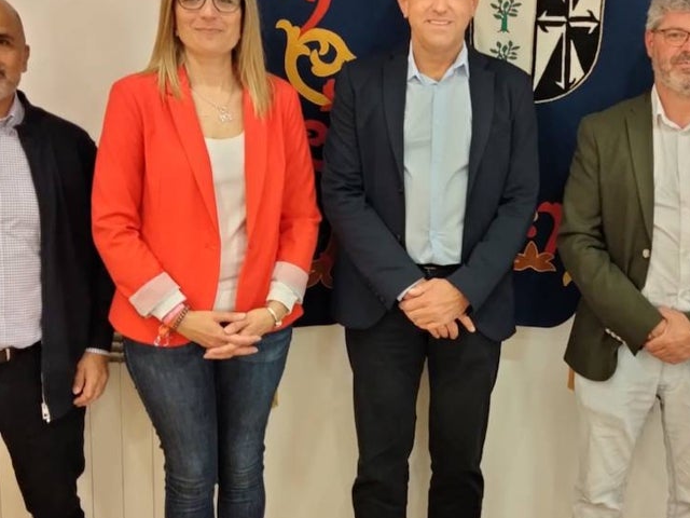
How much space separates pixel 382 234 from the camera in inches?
78.9

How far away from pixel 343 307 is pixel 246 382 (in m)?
0.30

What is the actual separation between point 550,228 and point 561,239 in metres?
0.28

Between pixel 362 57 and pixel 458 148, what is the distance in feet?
1.30

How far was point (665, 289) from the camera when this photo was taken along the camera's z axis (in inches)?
76.9

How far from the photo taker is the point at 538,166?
2110 millimetres

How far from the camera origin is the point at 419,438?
8.18ft

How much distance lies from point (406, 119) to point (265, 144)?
357mm

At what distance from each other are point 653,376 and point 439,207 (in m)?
0.69

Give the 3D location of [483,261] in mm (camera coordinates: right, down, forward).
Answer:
(339, 7, 1977)

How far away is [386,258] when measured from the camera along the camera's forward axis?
1.98 metres

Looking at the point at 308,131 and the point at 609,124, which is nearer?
the point at 609,124

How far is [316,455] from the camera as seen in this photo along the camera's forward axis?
8.37ft

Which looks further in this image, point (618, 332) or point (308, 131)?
point (308, 131)

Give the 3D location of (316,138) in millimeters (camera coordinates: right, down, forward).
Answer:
(-77, -339, 2306)

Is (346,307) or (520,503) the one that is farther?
(520,503)

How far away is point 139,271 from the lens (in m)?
1.92

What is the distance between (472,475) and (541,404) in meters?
0.38

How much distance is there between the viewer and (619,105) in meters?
1.98

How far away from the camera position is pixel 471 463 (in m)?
2.18

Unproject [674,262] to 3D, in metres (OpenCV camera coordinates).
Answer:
(0.81, 0.01, 1.94)
